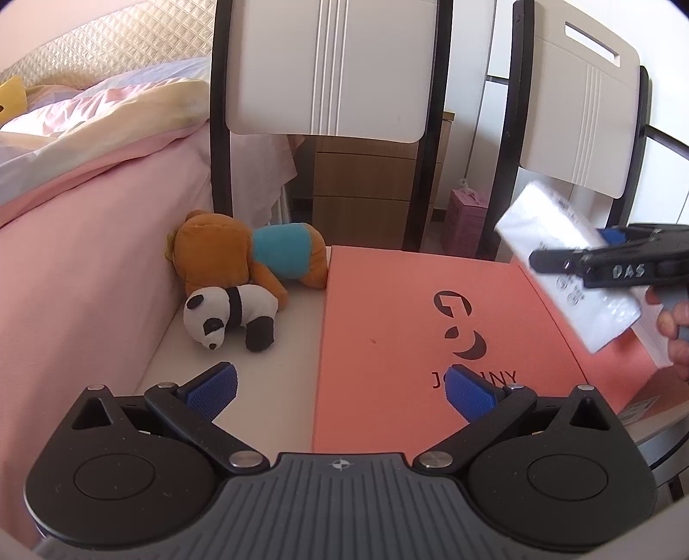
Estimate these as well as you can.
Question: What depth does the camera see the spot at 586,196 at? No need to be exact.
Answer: The depth is 591 millimetres.

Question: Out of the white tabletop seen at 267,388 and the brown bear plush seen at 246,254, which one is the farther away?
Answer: The brown bear plush is further away.

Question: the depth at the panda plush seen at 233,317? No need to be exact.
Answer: It's 321 millimetres away.

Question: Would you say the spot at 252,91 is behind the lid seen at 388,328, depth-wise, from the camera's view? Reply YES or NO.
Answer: YES.

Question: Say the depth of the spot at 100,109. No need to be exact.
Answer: 386 millimetres, roughly.

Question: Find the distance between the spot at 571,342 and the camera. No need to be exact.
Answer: Close to 322 millimetres.

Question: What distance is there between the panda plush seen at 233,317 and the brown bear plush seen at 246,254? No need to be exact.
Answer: The distance is about 87 millimetres.

